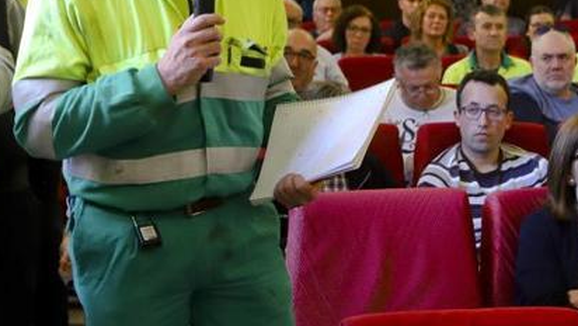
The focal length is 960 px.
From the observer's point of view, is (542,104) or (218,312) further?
(542,104)

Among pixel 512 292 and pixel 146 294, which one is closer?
pixel 146 294

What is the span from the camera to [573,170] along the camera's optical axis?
2251 millimetres

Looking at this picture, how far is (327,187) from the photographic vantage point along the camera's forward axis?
3072 mm

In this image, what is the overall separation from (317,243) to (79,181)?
929mm

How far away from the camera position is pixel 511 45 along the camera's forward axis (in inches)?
219

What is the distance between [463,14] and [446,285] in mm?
4508

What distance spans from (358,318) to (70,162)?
0.53 m

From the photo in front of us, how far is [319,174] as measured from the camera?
154 cm

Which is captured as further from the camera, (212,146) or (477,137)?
(477,137)

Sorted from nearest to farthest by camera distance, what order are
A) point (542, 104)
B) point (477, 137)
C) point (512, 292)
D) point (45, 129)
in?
1. point (45, 129)
2. point (512, 292)
3. point (477, 137)
4. point (542, 104)

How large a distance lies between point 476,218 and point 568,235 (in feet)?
2.02

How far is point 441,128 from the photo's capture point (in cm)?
317

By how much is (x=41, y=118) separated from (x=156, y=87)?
20cm

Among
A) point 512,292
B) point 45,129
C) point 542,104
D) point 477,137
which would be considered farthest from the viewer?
point 542,104

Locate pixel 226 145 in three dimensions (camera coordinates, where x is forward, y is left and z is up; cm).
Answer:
(156, 10, 3)

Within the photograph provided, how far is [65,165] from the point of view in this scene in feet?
5.37

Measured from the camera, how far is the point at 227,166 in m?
1.57

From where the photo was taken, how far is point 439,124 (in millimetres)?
3191

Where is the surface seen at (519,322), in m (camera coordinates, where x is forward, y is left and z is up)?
(1.59, -0.39, -0.27)

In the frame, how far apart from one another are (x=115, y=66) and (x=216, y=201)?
0.87 feet

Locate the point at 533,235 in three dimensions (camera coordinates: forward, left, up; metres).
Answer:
(2.22, -0.58, -0.17)

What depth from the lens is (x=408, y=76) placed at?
3596mm
